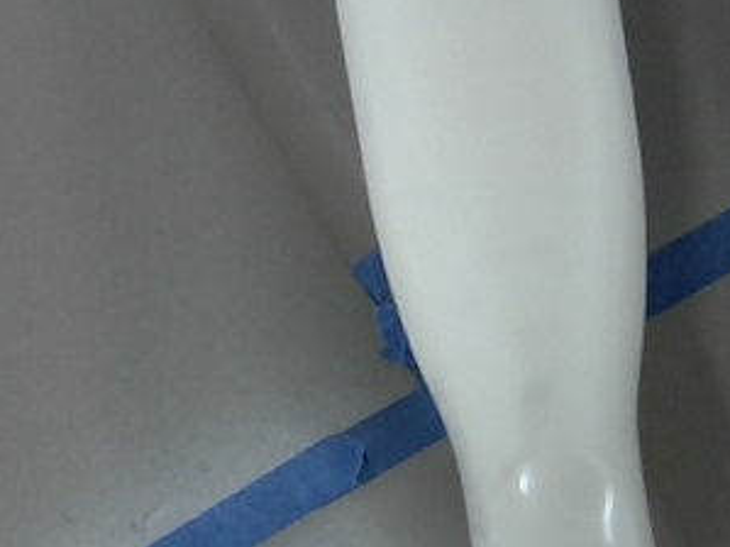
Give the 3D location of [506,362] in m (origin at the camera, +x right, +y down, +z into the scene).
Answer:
(0.018, 0.011, 0.142)

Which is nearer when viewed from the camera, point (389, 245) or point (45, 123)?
point (389, 245)

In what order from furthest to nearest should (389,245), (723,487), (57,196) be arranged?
(57,196) > (723,487) > (389,245)

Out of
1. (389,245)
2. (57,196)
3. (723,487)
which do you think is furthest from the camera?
(57,196)

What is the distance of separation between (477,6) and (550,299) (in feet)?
0.13

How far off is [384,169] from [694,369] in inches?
2.98

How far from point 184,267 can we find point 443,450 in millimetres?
57

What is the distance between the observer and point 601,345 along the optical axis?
5.61 inches

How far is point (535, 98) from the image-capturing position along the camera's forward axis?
14.4 centimetres

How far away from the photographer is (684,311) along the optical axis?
0.639ft

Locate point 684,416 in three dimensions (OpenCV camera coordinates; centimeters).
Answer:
(5.6, 2.5, 19.3)

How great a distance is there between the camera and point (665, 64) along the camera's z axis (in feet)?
0.65

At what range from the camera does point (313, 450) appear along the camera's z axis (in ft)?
0.66

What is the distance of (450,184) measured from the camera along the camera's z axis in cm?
14.6

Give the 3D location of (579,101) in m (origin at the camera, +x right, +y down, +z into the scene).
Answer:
(0.027, -0.022, 0.144)

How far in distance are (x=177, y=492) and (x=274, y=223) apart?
0.05m

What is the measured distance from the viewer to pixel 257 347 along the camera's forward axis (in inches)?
8.08

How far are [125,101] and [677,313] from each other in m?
0.11

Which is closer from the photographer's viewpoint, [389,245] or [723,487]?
[389,245]

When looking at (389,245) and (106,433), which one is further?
(106,433)

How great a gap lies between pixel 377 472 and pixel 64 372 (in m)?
0.06

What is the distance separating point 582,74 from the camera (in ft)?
0.47

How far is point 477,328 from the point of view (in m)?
0.14
